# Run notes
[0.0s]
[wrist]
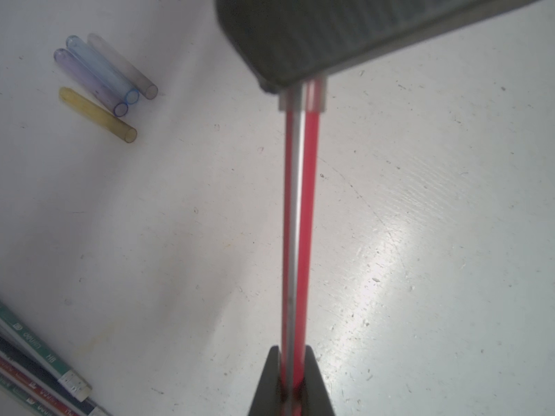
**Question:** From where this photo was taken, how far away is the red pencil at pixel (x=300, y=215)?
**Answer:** It's 6.3 centimetres away.

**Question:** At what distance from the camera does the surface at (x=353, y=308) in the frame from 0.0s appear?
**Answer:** Somewhere near 16.4 centimetres.

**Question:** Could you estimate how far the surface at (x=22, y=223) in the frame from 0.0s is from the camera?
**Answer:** Maybe 15.3 centimetres.

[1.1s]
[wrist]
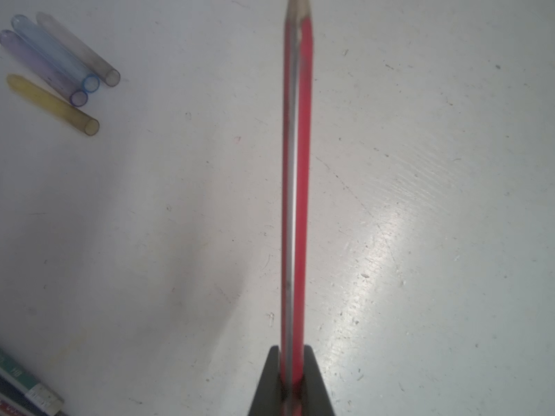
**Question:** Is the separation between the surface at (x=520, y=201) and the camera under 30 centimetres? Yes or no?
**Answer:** yes

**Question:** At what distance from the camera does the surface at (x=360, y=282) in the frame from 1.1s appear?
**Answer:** Roughly 15.7 centimetres.

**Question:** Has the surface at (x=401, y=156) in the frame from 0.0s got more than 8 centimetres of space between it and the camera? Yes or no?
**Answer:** yes

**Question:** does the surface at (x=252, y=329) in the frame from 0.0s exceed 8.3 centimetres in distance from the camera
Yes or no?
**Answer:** yes

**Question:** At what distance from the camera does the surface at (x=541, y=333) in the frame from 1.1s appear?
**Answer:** Around 16.7 centimetres.

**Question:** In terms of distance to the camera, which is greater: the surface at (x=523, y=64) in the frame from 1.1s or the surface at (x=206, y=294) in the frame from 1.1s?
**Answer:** The surface at (x=523, y=64) in the frame from 1.1s is the more distant one.

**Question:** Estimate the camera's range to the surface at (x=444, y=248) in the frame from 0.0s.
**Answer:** 17.1 centimetres or so.

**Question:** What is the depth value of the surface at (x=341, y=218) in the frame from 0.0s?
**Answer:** Roughly 16.7 centimetres.

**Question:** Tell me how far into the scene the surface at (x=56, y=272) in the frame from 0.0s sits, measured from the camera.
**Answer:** The surface at (x=56, y=272) in the frame from 0.0s sits about 15.2 centimetres away.

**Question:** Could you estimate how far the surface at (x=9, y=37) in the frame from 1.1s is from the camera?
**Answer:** About 14.4 centimetres from the camera.

